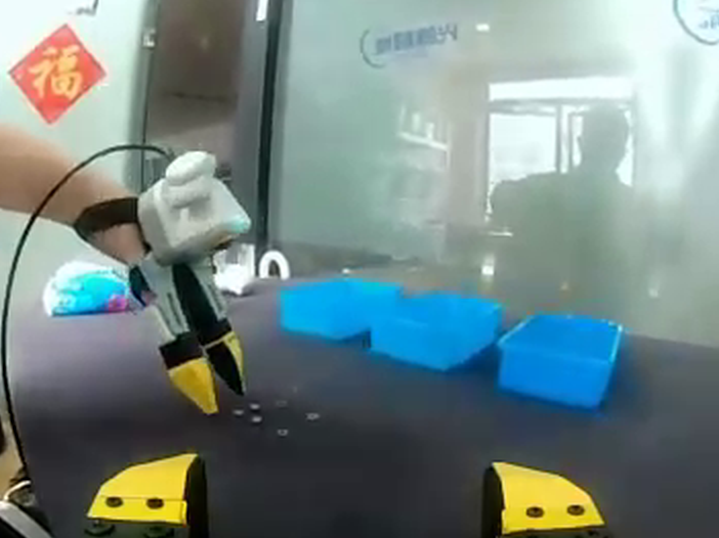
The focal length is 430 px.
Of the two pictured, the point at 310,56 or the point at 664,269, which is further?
the point at 310,56

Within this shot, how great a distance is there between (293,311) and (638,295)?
0.53 metres

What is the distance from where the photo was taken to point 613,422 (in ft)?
1.08

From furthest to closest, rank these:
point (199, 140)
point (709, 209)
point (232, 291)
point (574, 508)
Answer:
point (199, 140), point (232, 291), point (709, 209), point (574, 508)

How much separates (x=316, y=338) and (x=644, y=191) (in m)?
0.54

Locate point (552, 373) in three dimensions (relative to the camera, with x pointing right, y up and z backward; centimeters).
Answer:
(18.5, -10.1, -38.1)

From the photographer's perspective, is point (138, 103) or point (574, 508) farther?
point (138, 103)

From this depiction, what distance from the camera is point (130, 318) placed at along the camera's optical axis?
607mm

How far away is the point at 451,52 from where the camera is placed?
74.2 centimetres

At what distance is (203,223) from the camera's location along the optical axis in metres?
0.31

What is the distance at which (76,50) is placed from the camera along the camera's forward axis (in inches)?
54.11

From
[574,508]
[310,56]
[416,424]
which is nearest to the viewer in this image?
[574,508]

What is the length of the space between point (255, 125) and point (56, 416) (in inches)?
35.67

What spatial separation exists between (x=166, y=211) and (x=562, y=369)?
14.58 inches

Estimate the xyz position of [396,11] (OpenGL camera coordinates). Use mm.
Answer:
(80, 548, -806)

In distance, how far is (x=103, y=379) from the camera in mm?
378

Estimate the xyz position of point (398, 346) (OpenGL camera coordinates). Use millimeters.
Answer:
(46, -91, -502)

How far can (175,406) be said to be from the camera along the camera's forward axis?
1.140 ft

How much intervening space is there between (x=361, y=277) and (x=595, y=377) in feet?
2.07

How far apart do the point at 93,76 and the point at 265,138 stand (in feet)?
3.55

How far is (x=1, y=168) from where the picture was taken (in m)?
0.24

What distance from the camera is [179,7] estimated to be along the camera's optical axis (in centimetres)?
152.5

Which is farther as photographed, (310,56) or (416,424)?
(310,56)
